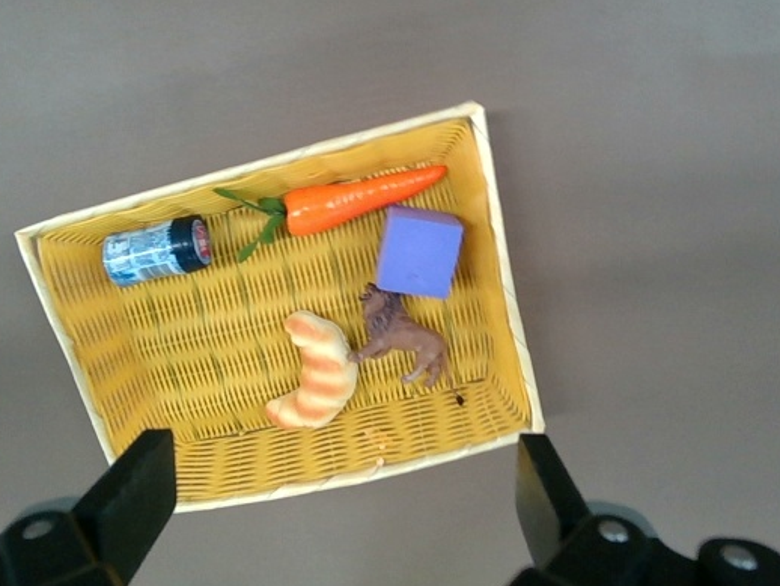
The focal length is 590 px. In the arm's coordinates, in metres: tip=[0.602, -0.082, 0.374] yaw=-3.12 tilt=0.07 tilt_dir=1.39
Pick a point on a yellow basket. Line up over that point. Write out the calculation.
Yellow basket: at (187, 353)
Spot straight below the gripper: (380, 223)
Offset right in the image ≈ -0.187 m
Offset up in the image ≈ -0.124 m
Image right, in the arm's axes = (cos(yaw), sin(yaw)) = (cos(-3.12), sin(-3.12)) = (-1.000, -0.022)
Image up, in the arm's axes = (-sin(yaw), cos(yaw)) = (0.022, -1.000)
Move = offset right × image right + offset up × image up = -0.187 × (-1.000, -0.022) + (-0.124) × (0.022, -1.000) = (0.184, 0.128) m
Target = tip + move = (0.602, -0.082) + (0.184, 0.128) = (0.786, 0.046) m
Distance to move = √(0.184² + 0.128²) = 0.224 m
Already lined up (within 0.02 m)? 0.224 ≥ 0.02, so no
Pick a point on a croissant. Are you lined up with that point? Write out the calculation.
Croissant: at (329, 378)
Spot straight below the gripper: (380, 223)
Offset right in the image ≈ -0.048 m
Offset up in the image ≈ -0.135 m
Image right, in the arm's axes = (cos(yaw), sin(yaw)) = (cos(-3.12), sin(-3.12)) = (-1.000, -0.022)
Image up, in the arm's axes = (-sin(yaw), cos(yaw)) = (0.022, -1.000)
Move = offset right × image right + offset up × image up = -0.048 × (-1.000, -0.022) + (-0.135) × (0.022, -1.000) = (0.045, 0.136) m
Target = tip + move = (0.602, -0.082) + (0.045, 0.136) = (0.647, 0.054) m
Distance to move = √(0.045² + 0.136²) = 0.143 m
Lined up (within 0.02 m)? 0.143 ≥ 0.02, so no
